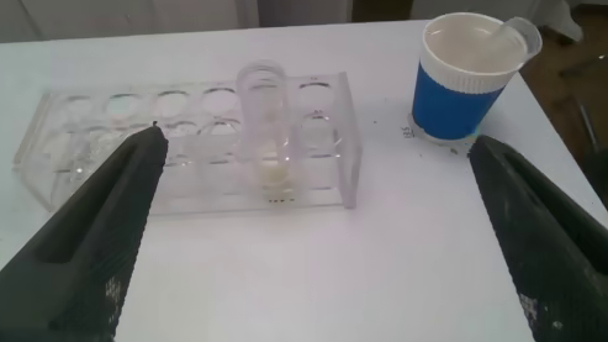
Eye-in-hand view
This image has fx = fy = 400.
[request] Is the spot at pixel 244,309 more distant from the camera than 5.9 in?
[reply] yes
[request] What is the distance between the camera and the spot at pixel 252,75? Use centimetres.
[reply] 25.0
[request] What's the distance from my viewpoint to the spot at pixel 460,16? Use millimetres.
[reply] 323
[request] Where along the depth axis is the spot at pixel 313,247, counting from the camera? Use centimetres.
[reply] 30.3
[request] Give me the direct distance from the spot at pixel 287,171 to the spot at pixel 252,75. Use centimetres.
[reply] 7.8
